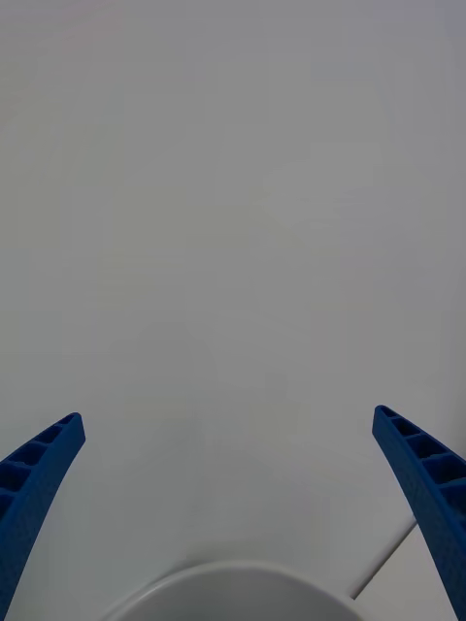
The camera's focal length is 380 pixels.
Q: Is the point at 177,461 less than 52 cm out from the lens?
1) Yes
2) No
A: 1
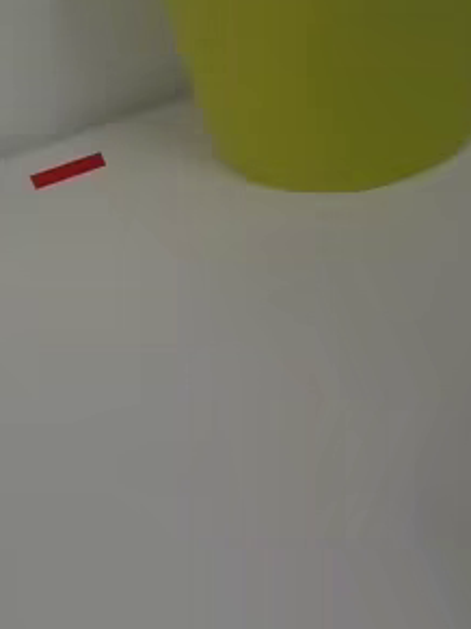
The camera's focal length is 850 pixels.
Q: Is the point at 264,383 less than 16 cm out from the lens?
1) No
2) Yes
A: 1
